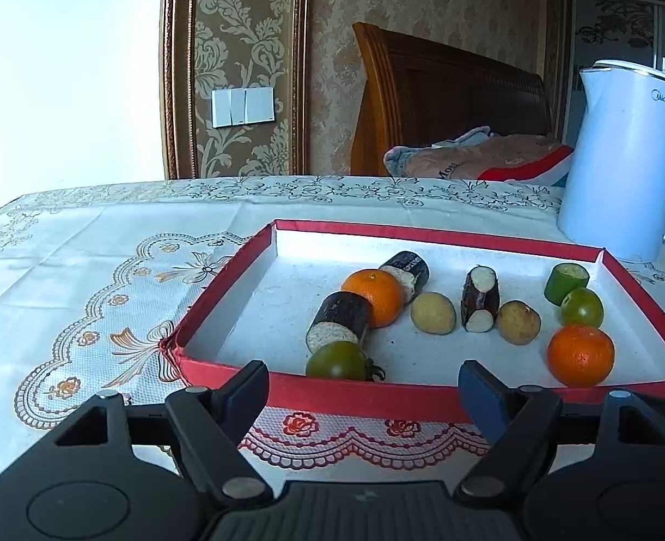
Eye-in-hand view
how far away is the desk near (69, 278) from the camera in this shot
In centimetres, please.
Approximately 33.5 centimetres
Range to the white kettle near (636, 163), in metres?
Approximately 0.356 metres
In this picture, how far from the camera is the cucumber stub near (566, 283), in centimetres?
Approximately 28.6 centimetres
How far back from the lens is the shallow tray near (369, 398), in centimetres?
Approximately 19.1 centimetres
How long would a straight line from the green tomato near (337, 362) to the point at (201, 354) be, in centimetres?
Approximately 8.7 centimetres
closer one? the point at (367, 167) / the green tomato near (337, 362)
The green tomato near (337, 362)
